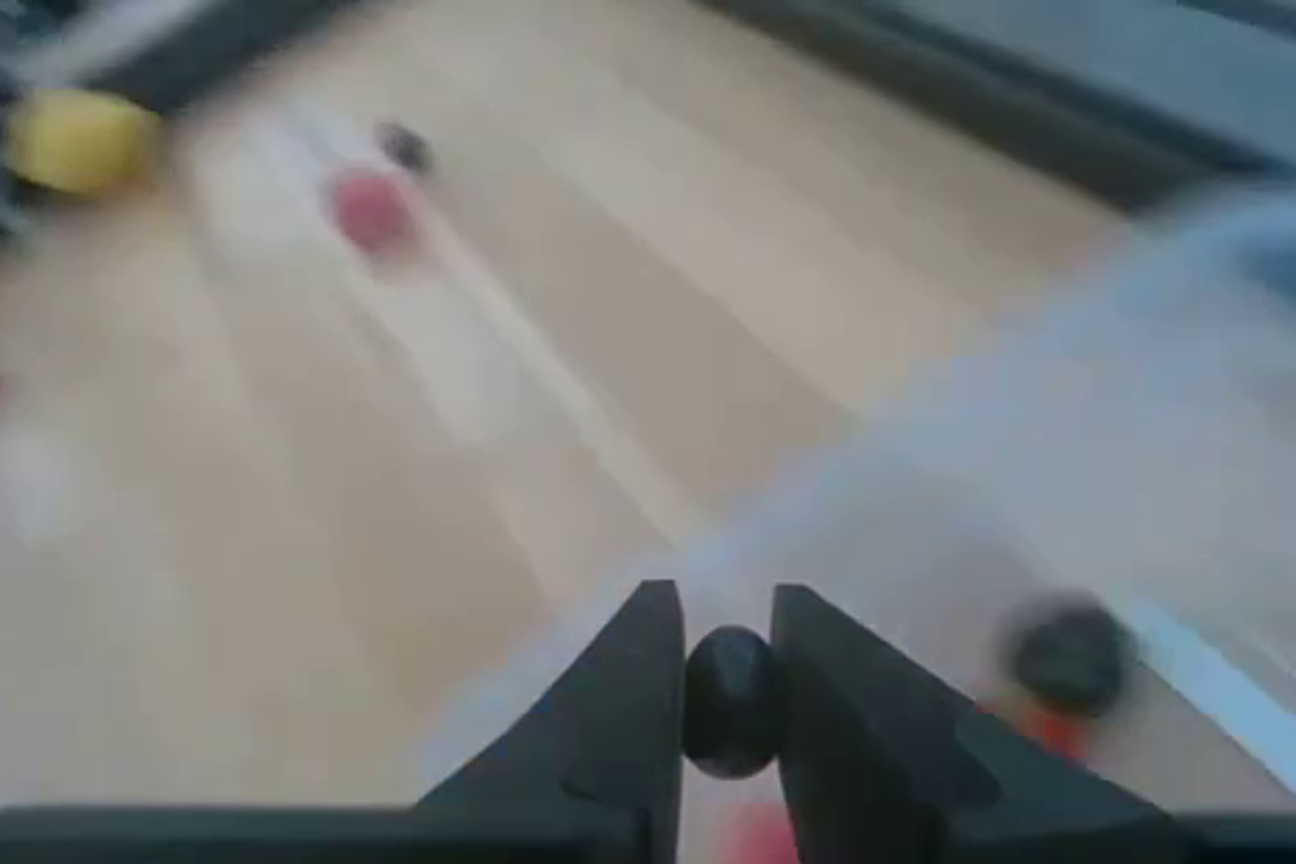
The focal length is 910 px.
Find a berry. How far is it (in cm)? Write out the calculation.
Position in the image: (728, 692)
Opposite edges: (731, 628), (731, 778)
Span in pixels = 778 - 628 = 150 px
Actual span ≈ 1.6 cm
Distance from the camera = focal length × actual span / span in pixels = 910 × 1.6 / 150 = 9.7 cm
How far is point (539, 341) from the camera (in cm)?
29.1
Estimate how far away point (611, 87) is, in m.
0.363
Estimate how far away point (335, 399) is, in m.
0.305
